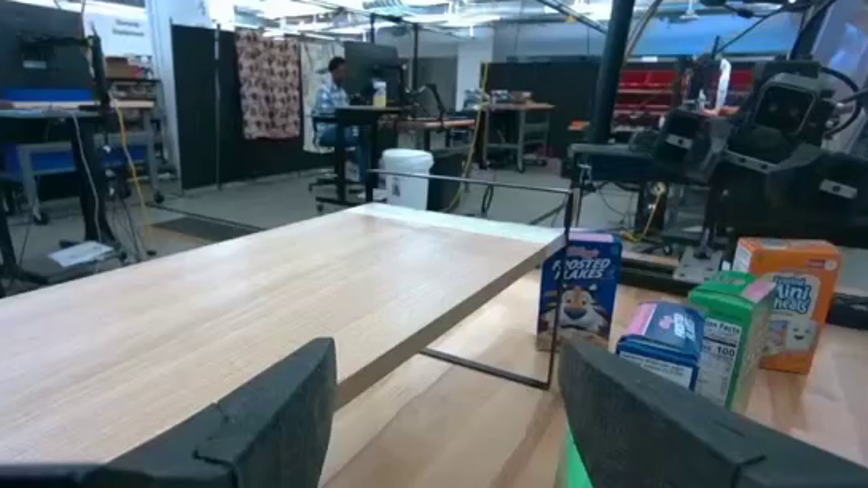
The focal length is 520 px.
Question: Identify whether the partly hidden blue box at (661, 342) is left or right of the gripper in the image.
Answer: Right

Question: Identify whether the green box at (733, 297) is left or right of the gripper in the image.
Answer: Right

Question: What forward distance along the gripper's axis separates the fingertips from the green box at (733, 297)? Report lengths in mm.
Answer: 226 mm

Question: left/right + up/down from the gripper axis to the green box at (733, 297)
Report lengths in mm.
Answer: 215 mm right, then 82 mm down

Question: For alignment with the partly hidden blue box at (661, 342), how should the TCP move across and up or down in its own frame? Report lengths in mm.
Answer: 132 mm right, then 79 mm down

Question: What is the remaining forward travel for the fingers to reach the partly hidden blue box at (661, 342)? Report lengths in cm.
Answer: 15.7 cm

